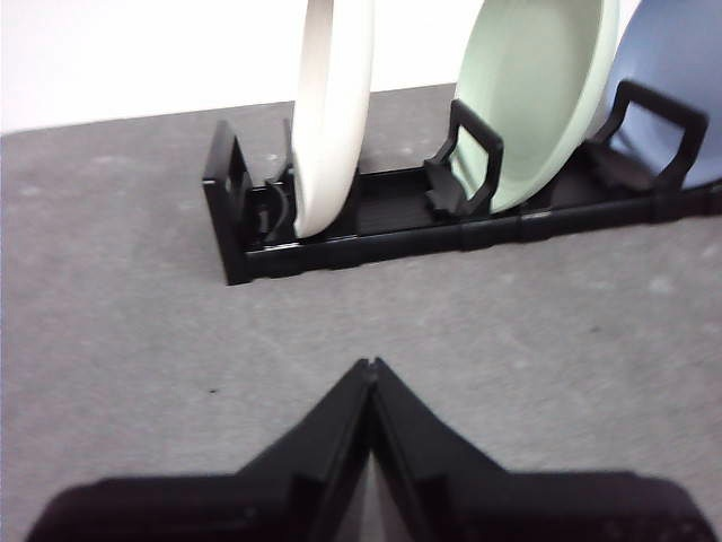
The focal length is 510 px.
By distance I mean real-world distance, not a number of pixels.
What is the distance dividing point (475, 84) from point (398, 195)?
114mm

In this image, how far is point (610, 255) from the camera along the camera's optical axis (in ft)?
1.194

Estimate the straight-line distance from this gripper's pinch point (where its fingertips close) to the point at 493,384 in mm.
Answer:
159

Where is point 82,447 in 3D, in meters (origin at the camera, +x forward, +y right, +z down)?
(0.254, -0.141, 0.087)

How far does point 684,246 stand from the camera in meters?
0.368

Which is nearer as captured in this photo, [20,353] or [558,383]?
[558,383]

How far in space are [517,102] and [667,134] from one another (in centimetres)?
14.9

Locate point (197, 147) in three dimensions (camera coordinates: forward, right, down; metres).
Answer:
(0.583, -0.195, -0.141)

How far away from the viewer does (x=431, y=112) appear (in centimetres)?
63.8

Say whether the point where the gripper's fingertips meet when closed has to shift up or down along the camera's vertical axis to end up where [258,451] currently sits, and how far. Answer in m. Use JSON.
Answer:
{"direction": "down", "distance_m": 0.059}

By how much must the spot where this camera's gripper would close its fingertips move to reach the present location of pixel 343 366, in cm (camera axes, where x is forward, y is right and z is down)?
(15.6, -1.5, 2.7)

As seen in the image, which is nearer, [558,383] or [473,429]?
[473,429]

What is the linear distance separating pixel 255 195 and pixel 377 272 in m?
0.136

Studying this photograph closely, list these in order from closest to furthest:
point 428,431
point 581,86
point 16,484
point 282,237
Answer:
point 428,431 < point 16,484 < point 581,86 < point 282,237

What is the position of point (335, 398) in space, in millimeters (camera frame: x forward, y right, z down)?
(106, -7, 26)

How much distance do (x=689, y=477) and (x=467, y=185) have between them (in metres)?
0.252

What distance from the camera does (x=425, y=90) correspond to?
711mm

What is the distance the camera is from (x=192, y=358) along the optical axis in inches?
11.88

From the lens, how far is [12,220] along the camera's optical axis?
0.459 m

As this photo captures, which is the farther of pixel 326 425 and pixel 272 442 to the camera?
pixel 272 442

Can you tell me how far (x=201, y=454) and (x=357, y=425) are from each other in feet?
0.583

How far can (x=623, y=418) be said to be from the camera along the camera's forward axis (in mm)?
251

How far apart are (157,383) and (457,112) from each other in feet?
0.983

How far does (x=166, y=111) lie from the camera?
702 mm

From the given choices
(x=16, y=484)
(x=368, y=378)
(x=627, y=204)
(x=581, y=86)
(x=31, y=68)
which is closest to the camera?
(x=368, y=378)

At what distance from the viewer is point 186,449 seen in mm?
250

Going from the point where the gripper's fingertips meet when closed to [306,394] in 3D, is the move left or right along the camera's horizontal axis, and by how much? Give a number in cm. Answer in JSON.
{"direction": "left", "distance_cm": 3.4}
